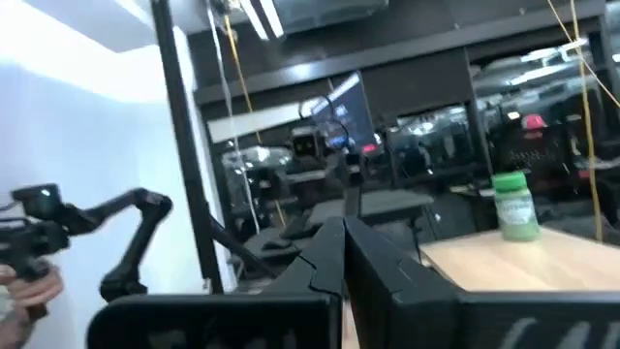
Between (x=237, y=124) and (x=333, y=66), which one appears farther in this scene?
(x=237, y=124)

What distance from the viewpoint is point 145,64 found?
265.3 centimetres

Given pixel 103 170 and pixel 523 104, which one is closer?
pixel 103 170

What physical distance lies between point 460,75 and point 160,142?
3004 millimetres

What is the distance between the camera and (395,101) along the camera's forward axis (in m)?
3.369

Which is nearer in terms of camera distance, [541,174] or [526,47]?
[541,174]

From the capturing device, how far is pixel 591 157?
2087 mm

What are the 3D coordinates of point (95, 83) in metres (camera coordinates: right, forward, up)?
(-1.496, 2.102, 0.620)

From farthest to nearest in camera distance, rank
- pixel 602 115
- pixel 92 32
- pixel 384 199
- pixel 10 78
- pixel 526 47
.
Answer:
pixel 526 47 > pixel 602 115 > pixel 92 32 > pixel 10 78 > pixel 384 199

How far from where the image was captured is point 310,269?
6.7cm

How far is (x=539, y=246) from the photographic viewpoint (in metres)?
0.417

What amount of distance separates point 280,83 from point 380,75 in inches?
42.61

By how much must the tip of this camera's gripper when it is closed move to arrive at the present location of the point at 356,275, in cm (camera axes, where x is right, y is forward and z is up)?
(0.0, -2.7, -0.8)

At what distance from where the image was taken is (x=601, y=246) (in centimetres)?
37.5

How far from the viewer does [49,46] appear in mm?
1834

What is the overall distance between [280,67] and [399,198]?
259.7 centimetres

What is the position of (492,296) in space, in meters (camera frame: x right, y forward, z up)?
(0.020, 0.035, -0.014)

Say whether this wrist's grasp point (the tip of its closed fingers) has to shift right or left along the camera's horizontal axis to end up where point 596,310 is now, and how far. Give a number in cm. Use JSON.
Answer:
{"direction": "right", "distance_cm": 2.1}

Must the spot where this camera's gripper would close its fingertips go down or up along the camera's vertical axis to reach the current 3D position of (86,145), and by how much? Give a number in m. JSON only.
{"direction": "up", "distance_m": 0.205}

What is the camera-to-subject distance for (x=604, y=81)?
2896 mm

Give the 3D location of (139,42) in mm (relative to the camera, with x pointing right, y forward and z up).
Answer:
(-1428, 2517, 1079)

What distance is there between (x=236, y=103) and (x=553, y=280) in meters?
3.555

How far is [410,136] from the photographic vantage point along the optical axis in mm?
3403

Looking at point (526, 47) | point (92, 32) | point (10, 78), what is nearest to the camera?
point (10, 78)

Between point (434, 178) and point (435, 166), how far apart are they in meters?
0.140

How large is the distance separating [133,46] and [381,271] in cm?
304.7

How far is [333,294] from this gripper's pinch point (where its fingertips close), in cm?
5.3
